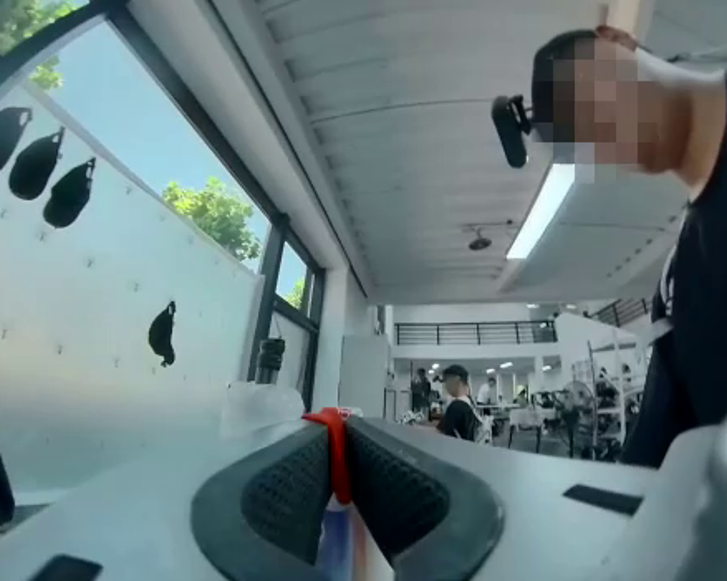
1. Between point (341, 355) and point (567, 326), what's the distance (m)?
Approximately 5.201 m
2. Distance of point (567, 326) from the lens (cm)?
Approximately 469.9 cm
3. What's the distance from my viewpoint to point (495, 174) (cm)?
Approximately 180.2 cm
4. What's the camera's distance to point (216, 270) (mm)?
Approximately 1230 mm
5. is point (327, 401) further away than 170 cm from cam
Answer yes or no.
Yes
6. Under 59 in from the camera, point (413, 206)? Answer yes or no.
No
